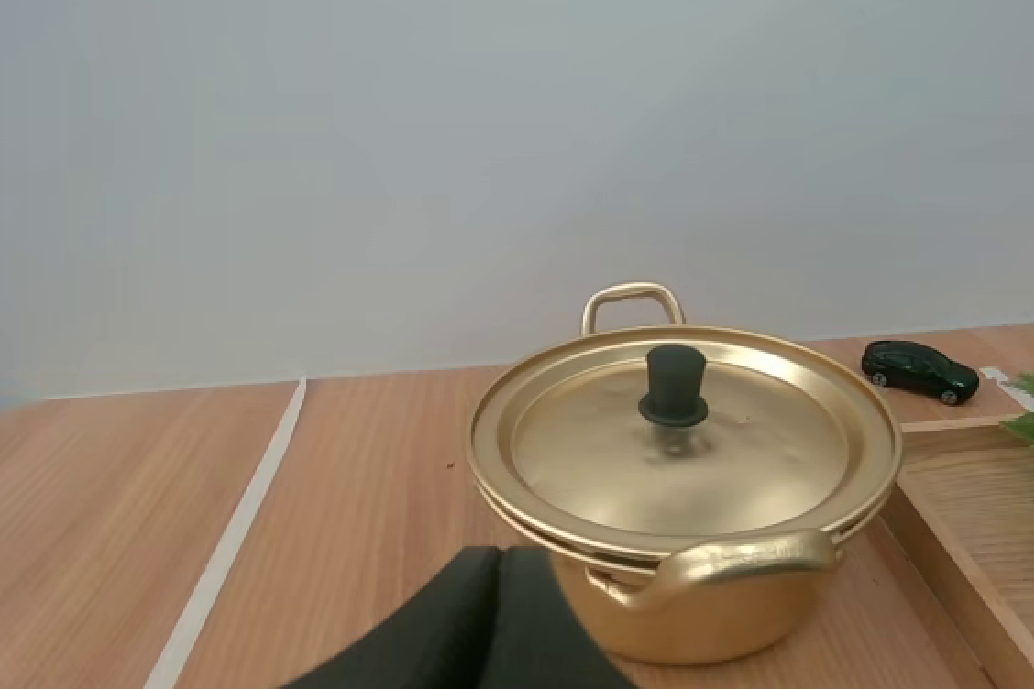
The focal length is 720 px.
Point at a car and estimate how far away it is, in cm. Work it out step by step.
Pixel: (917, 367)
Opposite edges: (915, 390), (927, 347)
Apparent span = √((927 - 915)² + (390 - 347)²) = 45 px
Real span ≈ 2.7 cm
Depth = focal length · real span / apparent span = 720 · 2.7 / 45 = 43.2 cm
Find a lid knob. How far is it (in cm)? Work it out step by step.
Pixel: (671, 404)
Opposite edges: (672, 345), (672, 426)
Apparent span = 426 - 345 = 81 px
Real span ≈ 3.2 cm
Depth = focal length · real span / apparent span = 720 · 3.2 / 81 = 28.4 cm
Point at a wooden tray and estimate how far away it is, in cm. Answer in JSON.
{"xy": [1018, 568], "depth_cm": 29.8}
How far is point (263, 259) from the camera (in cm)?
45.4
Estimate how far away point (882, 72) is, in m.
0.423
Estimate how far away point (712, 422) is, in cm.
28.1
